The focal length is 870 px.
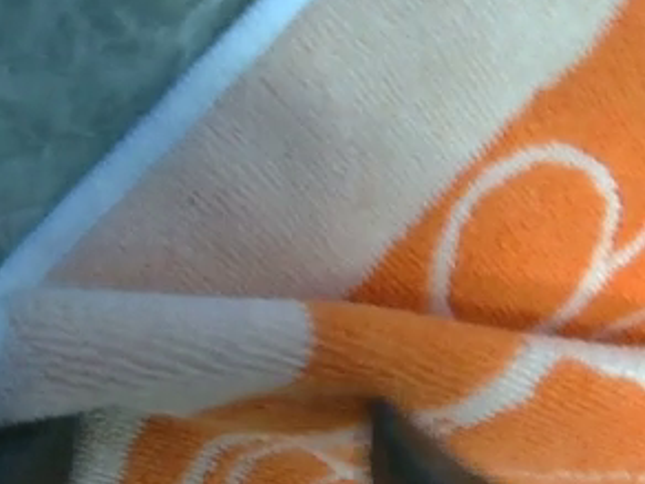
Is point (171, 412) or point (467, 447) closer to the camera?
point (171, 412)

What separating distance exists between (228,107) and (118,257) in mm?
30

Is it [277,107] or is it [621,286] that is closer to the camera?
[277,107]

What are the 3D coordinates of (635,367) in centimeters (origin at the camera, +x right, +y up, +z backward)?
(6.3, -2.6, -17.9)

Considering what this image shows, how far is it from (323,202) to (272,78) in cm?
2.3

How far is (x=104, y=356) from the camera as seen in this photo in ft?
0.41

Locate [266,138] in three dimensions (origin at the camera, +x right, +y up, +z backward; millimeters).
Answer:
(-9, 17, -143)

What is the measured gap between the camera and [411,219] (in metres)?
0.16

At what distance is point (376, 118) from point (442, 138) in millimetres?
15

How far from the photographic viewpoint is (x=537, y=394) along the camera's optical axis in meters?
0.17

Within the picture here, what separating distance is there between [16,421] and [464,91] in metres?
0.10

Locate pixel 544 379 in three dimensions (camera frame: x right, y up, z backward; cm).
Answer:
(4.2, -2.6, -16.6)

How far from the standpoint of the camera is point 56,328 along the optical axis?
0.401ft

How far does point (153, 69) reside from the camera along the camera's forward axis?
13.3 centimetres

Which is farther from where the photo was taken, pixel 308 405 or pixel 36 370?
pixel 308 405

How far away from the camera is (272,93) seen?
0.466 feet

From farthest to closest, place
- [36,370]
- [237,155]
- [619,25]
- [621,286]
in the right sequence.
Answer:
[621,286] > [619,25] > [237,155] > [36,370]

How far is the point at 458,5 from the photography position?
0.15 m

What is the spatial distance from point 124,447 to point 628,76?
11.9cm

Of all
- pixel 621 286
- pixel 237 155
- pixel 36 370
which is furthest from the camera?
pixel 621 286

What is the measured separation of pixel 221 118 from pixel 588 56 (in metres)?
0.07

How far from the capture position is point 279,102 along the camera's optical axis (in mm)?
143

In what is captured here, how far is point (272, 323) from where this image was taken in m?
0.14
